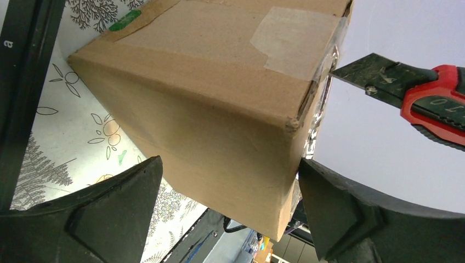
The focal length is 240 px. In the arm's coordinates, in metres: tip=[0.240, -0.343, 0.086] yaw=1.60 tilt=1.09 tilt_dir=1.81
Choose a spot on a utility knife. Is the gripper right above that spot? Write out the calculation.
Utility knife: at (432, 106)
Spot straight below the gripper: (138, 127)
Offset right in the image ≈ 0.030 m
Offset up in the image ≈ 0.052 m
Image right, in the arm's axes = (cos(yaw), sin(yaw)) = (cos(1.60), sin(1.60)) = (-0.029, 1.000)
Image up, in the arm's axes = (-sin(yaw), cos(yaw)) = (-1.000, -0.029)
Move = offset right * image right + offset up * image up = 0.030 * (-0.029, 1.000) + 0.052 * (-1.000, -0.029) = (-0.053, 0.028) m
Target = tip + move = (0.240, -0.343) + (-0.053, 0.028) = (0.187, -0.315) m
Length of the move = sqrt((-0.053)^2 + 0.028^2) = 0.060 m
Lined up (within 0.02 m)? 0.060 >= 0.02, so no
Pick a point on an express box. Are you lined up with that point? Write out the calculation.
Express box: at (219, 110)
Spot straight below the gripper: (138, 127)
Offset right in the image ≈ -0.030 m (measured in the arm's xy plane; from this camera angle, the point appears right of the landing spot)
Offset up in the image ≈ 0.062 m
Image right, in the arm's axes = (cos(yaw), sin(yaw)) = (cos(1.60), sin(1.60)) = (-0.029, 1.000)
Image up, in the arm's axes = (-sin(yaw), cos(yaw)) = (-1.000, -0.029)
Move = offset right * image right + offset up * image up = -0.030 * (-0.029, 1.000) + 0.062 * (-1.000, -0.029) = (-0.061, -0.032) m
Target = tip + move = (0.240, -0.343) + (-0.061, -0.032) = (0.179, -0.375) m
Length of the move = sqrt((-0.061)^2 + (-0.032)^2) = 0.069 m
Lined up (within 0.02 m)? 0.069 >= 0.02, so no
